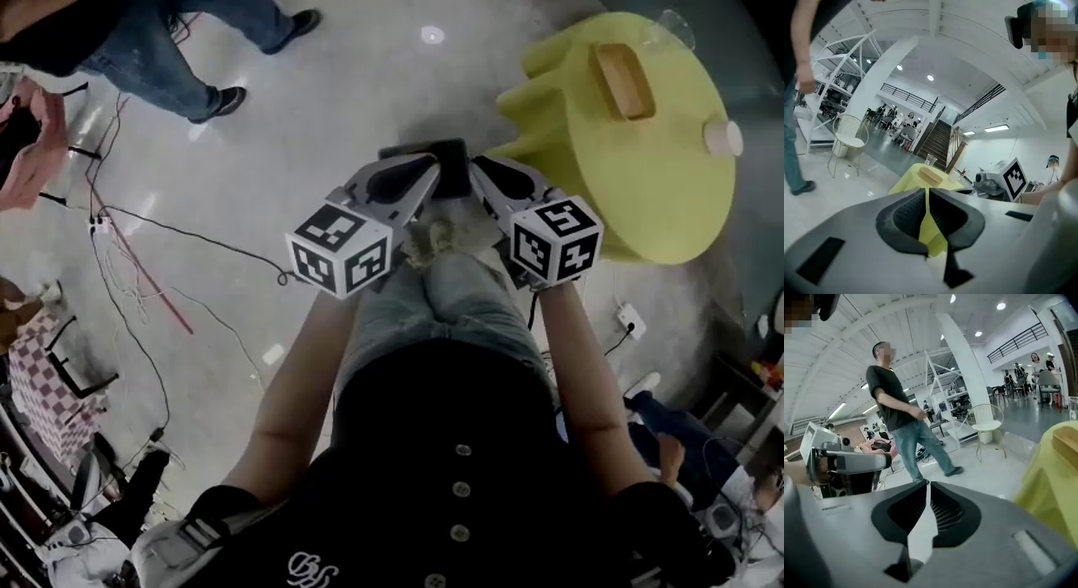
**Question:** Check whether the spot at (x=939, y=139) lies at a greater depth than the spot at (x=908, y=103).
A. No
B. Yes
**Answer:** A. No

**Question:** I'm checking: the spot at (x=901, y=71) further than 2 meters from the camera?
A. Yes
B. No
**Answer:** A. Yes

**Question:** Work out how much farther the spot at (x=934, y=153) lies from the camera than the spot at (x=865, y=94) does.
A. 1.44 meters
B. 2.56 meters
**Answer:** B. 2.56 meters

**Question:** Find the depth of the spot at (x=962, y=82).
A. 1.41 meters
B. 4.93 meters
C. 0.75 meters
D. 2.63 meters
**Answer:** B. 4.93 meters

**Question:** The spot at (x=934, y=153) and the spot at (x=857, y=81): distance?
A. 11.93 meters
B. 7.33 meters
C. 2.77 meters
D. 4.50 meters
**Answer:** B. 7.33 meters

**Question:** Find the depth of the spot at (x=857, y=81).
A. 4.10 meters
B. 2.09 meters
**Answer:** A. 4.10 meters

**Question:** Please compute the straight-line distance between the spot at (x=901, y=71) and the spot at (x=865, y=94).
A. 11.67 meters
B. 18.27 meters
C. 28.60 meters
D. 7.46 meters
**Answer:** D. 7.46 meters

